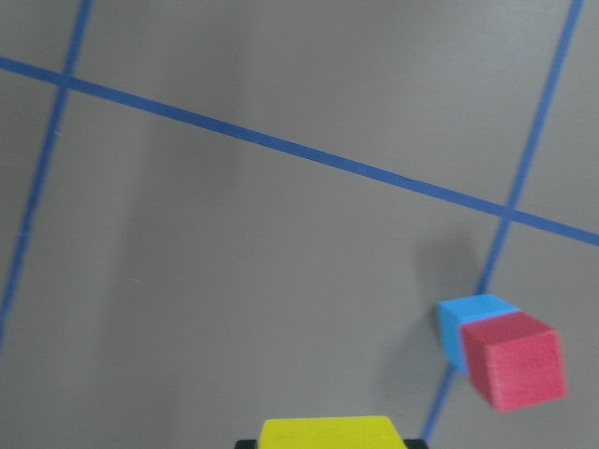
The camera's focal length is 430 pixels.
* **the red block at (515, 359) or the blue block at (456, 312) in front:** the red block
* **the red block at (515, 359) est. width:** 6.7 centimetres
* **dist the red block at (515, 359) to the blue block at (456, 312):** 6.2 centimetres
